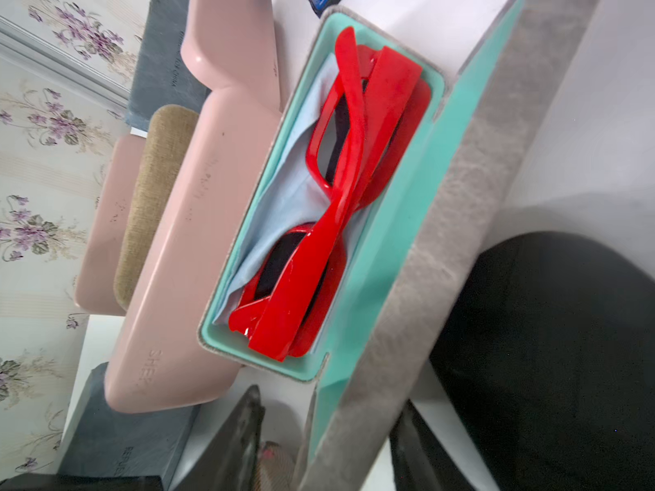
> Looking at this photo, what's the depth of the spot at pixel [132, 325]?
approximately 13.5 centimeters
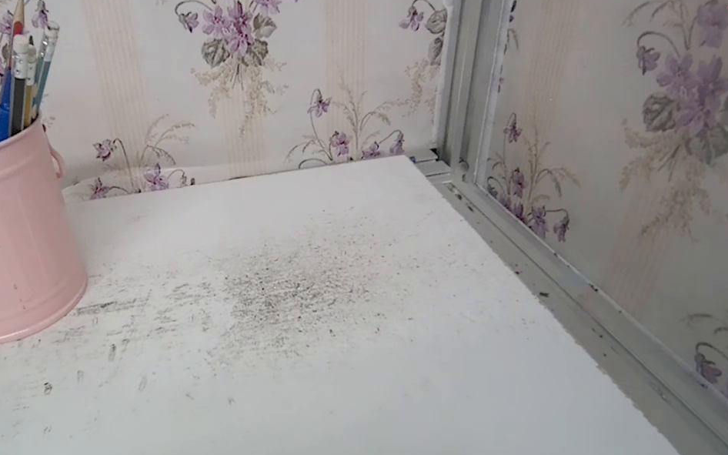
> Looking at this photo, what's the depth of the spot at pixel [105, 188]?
approximately 45.7 centimeters
